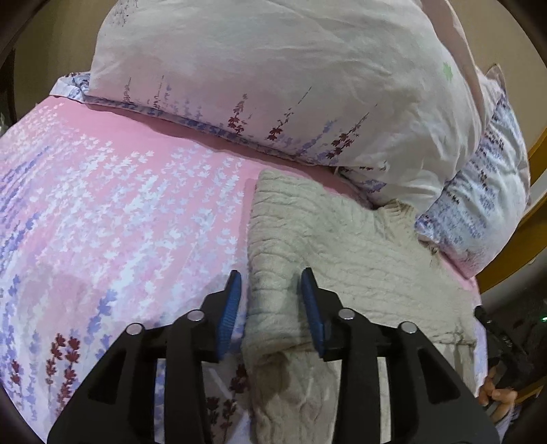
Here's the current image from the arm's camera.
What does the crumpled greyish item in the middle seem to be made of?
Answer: Soft fabric
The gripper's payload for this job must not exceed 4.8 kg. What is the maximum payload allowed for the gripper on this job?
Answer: 4.8 kg
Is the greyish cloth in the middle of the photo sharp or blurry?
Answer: Sharp
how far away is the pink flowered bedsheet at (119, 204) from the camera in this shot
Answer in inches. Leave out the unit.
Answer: 4.6
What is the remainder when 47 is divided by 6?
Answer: The remainder is 5
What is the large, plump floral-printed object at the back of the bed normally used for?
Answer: It is a pillow, used to support the head while resting or sleeping.
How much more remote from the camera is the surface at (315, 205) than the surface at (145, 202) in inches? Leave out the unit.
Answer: 1.2
